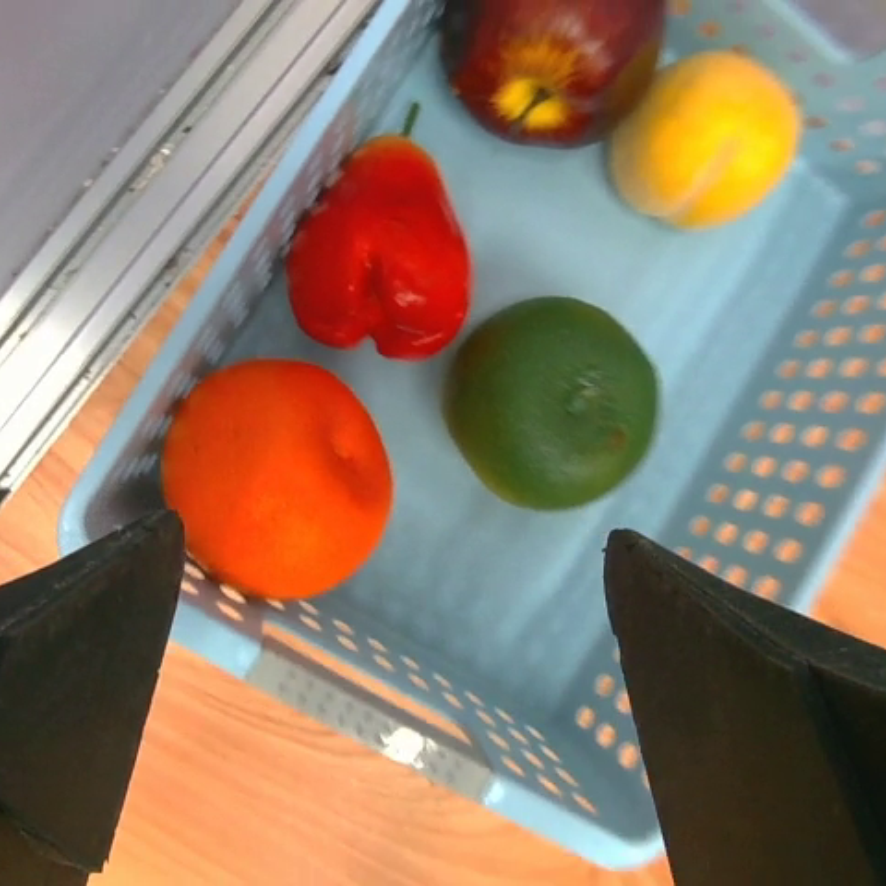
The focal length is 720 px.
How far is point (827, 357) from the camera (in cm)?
28.4
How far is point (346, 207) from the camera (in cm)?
22.8
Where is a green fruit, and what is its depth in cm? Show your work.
Position in the image: (552, 399)
Endpoints: (489, 319), (615, 486)
Span in pixels = √((615 - 489)² + (486 - 319)²) = 209 px
True span ≈ 7.2 cm
Depth = focal length × true span / span in pixels = 720 × 7.2 / 209 = 24.8 cm
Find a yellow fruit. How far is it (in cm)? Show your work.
Position in the image: (706, 135)
Endpoints: (645, 94), (769, 194)
Span in pixels = √((769 - 645)² + (194 - 94)²) = 159 px
True span ≈ 5.8 cm
Depth = focal length × true span / span in pixels = 720 × 5.8 / 159 = 26.3 cm
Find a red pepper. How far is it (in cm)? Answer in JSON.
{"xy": [379, 250], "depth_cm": 22.4}
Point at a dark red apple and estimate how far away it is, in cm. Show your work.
Position in the image: (549, 56)
Endpoints: (447, 73), (652, 73)
Span in pixels = 652 - 447 = 205 px
True span ≈ 7.0 cm
Depth = focal length × true span / span in pixels = 720 × 7.0 / 205 = 24.6 cm
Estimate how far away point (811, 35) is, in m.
0.265
